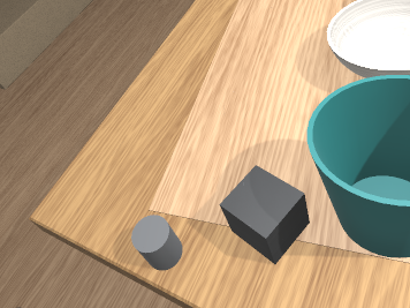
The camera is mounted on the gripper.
Question: How far from the camera would you say the spot at pixel column 35, row 171 is?
Answer: 1360 millimetres

Question: How far is the bowl @ column 402, row 32 to the cap @ column 157, row 243?
Answer: 292 millimetres

Question: Please compute the straight-line distance between the spot at pixel column 7, row 122 and the cup @ column 402, row 158.
Answer: 1657 millimetres

Question: Estimate the true distance between the spot at pixel column 268, row 256 and the cube @ column 266, row 213.
Answer: 36 millimetres

